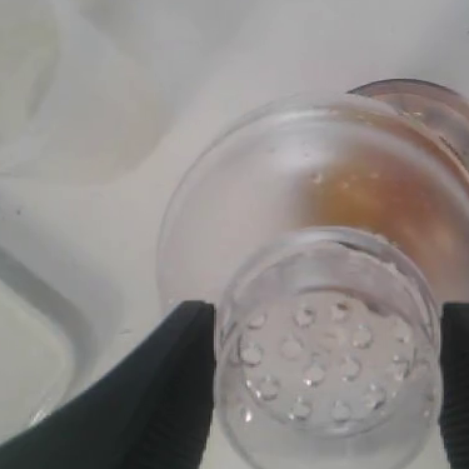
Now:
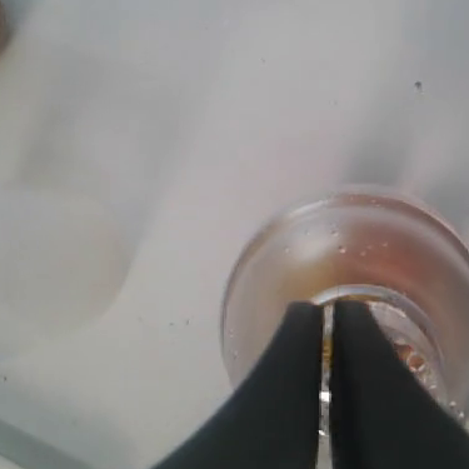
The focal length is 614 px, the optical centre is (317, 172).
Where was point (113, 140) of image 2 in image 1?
[172, 16]
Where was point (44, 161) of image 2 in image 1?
[101, 20]
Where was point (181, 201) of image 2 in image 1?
[224, 88]
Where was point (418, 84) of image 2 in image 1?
out of view
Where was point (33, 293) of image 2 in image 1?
[84, 122]
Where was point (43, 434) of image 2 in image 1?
[44, 271]
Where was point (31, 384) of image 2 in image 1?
[43, 223]
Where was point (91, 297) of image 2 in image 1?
[119, 155]
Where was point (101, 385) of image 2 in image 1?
[110, 239]
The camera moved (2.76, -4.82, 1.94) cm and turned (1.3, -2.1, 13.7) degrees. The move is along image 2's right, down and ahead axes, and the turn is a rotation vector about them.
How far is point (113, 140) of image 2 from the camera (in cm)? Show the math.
In image 1: (172, 16)
Lens distortion: small
Without the rotation = (172, 16) rotated by (-1.3, 2.1, -13.7) degrees = (165, 67)
Parallax in y = 67 − 140 = -73 px
Pixels from centre = 67 − 172 = -105 px
Depth = (focal length × move down − pixels from centre × move ahead) ÷ parallax = (614 × (-4.82) − (-105) × 1.94) ÷ (-73) = (-2959.48 − (-203.7)) ÷ (-73) = -2755.78 ÷ (-73) = 37.8 cm
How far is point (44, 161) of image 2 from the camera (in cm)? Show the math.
In image 1: (101, 20)
Lens distortion: small
Without the rotation = (101, 20) rotated by (-1.3, 2.1, -13.7) degrees = (99, 88)
Parallax in y = 88 − 161 = -73 px
Pixels from centre = 88 − 172 = -84 px
Depth = (focal length × move down − pixels from centre × move ahead) ÷ parallax = (614 × (-4.82) − (-84) × 1.94) ÷ (-73) = (-2959.48 − (-162.96)) ÷ (-73) = -2796.52 ÷ (-73) = 38.3 cm
